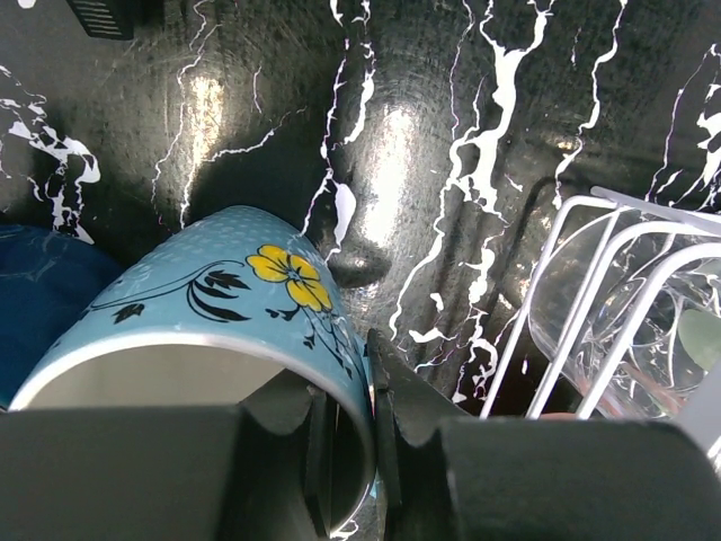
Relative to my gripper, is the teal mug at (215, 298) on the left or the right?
left
